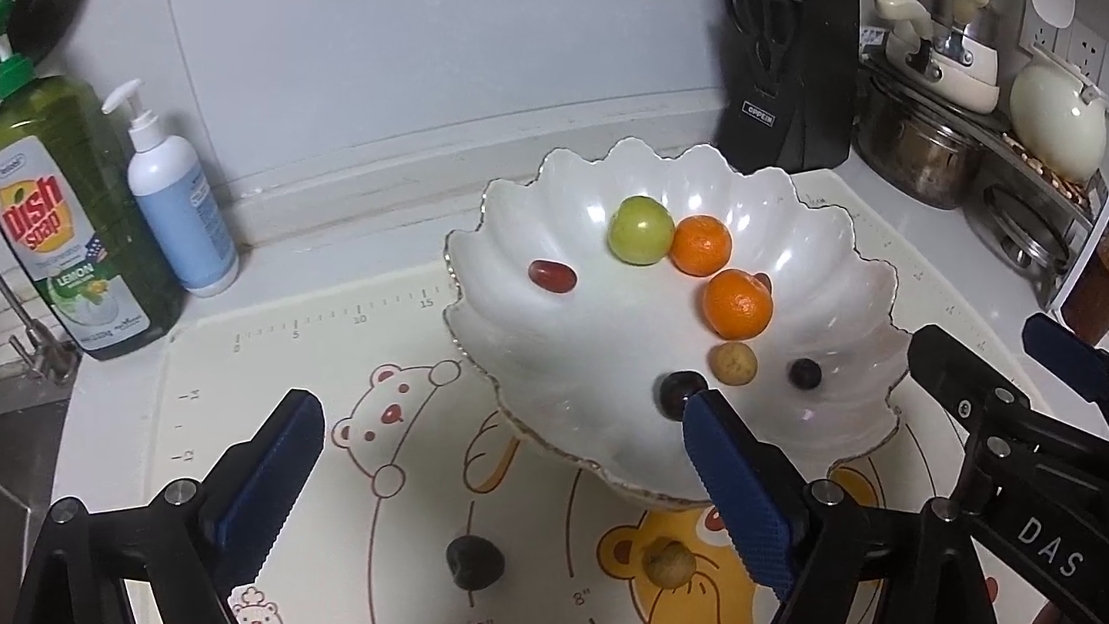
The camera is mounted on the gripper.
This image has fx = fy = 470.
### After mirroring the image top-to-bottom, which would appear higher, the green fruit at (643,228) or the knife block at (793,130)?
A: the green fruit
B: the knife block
A

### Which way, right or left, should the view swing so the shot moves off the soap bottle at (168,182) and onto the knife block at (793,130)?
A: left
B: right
B

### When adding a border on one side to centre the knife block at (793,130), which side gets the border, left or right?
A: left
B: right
B

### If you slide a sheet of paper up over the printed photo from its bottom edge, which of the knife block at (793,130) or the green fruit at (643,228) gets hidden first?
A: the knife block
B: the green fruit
B

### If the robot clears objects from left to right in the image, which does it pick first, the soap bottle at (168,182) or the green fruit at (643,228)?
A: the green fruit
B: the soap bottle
B

